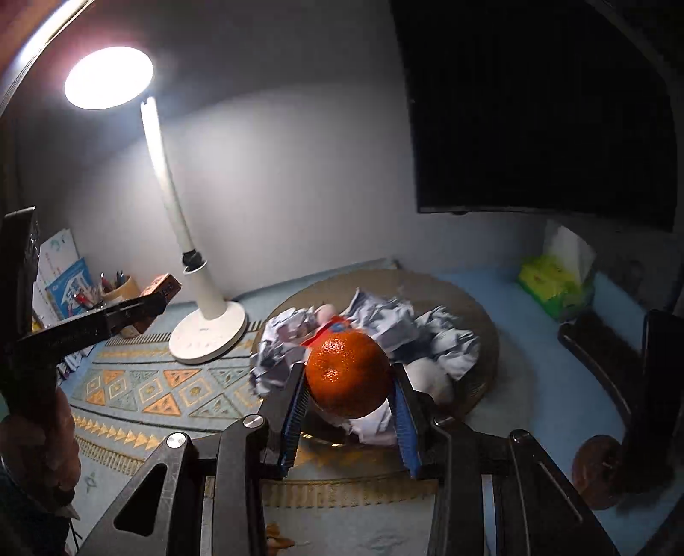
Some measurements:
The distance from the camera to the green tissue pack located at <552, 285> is 34.4 cm.
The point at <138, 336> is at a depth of 44.5 cm.
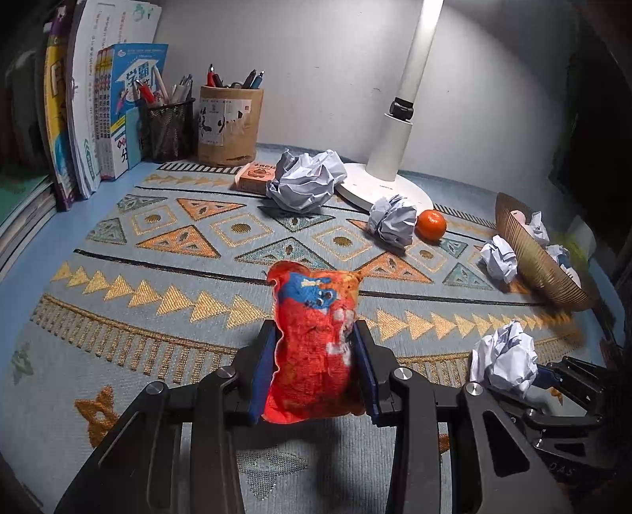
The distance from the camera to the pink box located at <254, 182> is 26.7 cm.
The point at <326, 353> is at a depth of 9.7 cm.
